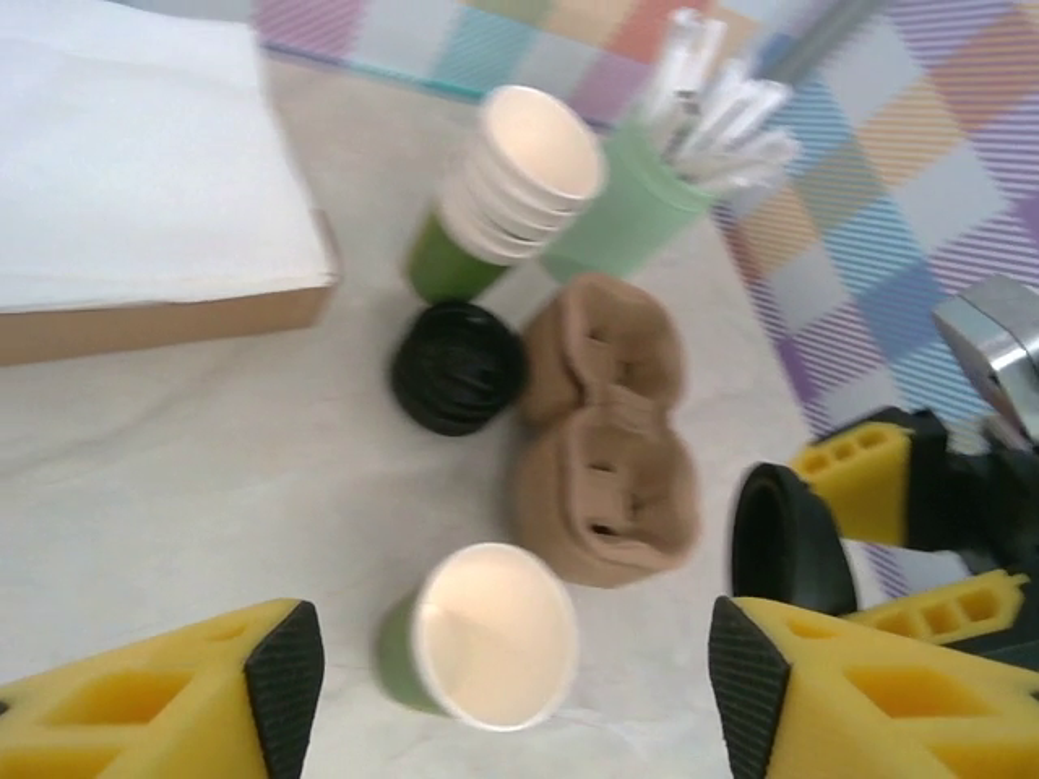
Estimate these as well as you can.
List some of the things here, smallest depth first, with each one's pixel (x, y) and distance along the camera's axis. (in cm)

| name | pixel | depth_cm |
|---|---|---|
| cardboard box | [26, 336] | 32.9 |
| green paper cup | [489, 640] | 34.9 |
| white paper sheet | [143, 158] | 37.3 |
| brown cardboard cup carrier | [606, 495] | 44.5 |
| white plastic stirrer | [684, 28] | 47.2 |
| white plastic stirrer | [698, 62] | 50.7 |
| light green container | [643, 205] | 52.0 |
| white plastic stirrer | [771, 94] | 52.8 |
| white plastic stirrer | [734, 72] | 53.2 |
| white plastic stirrer | [728, 107] | 53.7 |

